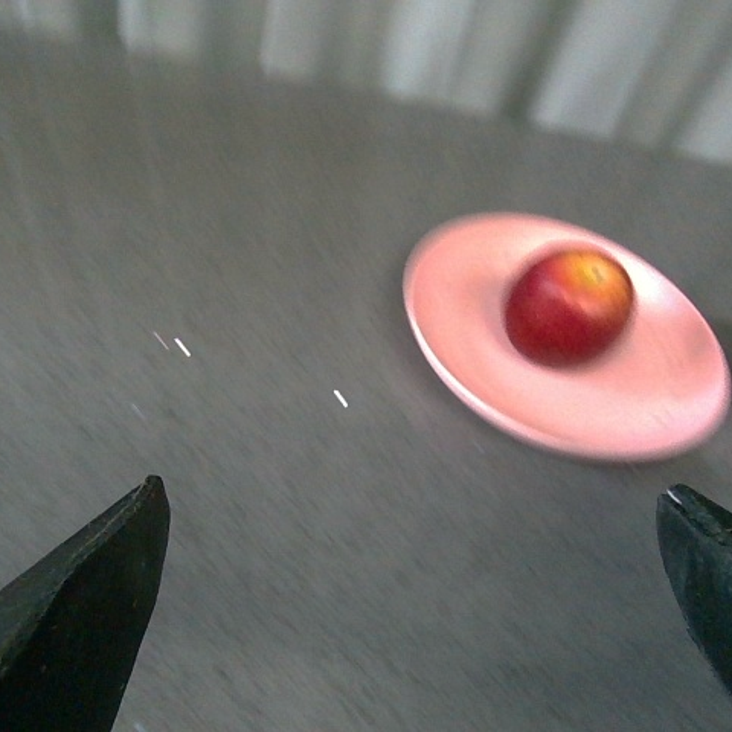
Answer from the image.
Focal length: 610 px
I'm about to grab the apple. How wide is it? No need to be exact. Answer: Roughly 3 inches.
